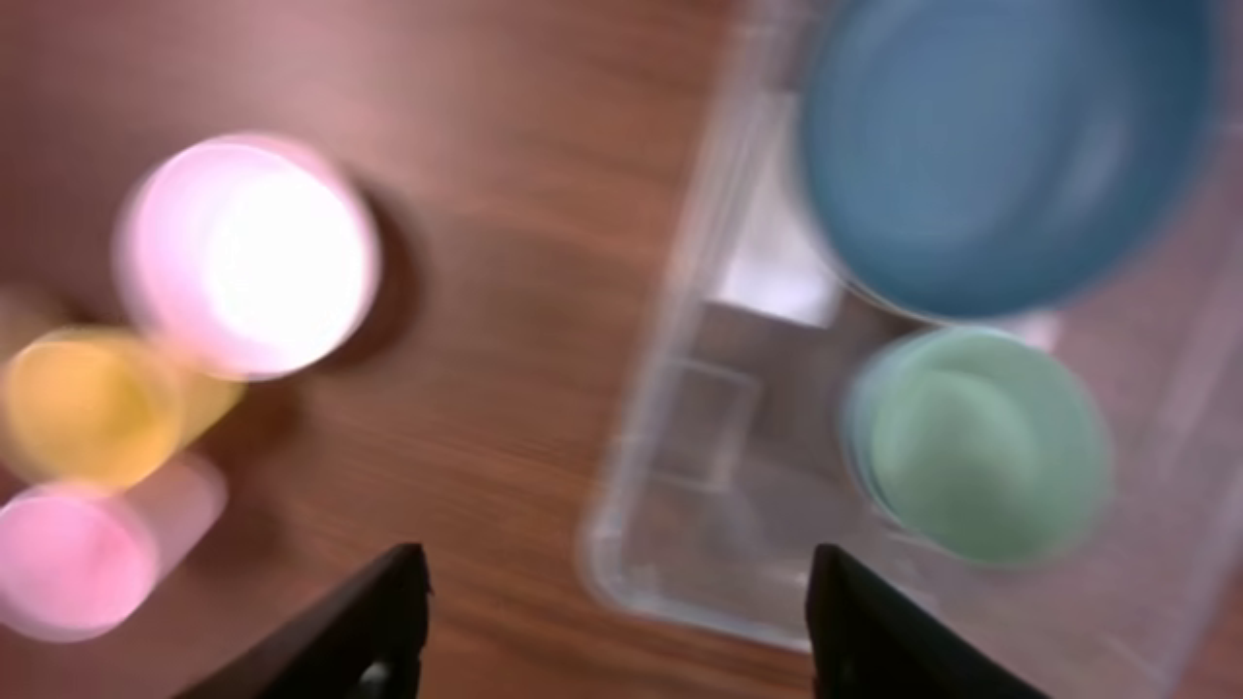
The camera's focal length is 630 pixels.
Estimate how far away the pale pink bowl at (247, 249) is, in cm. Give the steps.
Physical size: about 12.6 cm
Edges: (162, 341), (334, 169)
Size in the image = sqrt((334 - 162)^2 + (341 - 169)^2) = 243 px
Distance = focal length * physical size / size in the image = 630 * 12.6 / 243 = 32.7 cm
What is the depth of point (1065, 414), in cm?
33.8
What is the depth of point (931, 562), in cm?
41.5
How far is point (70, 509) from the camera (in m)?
0.313
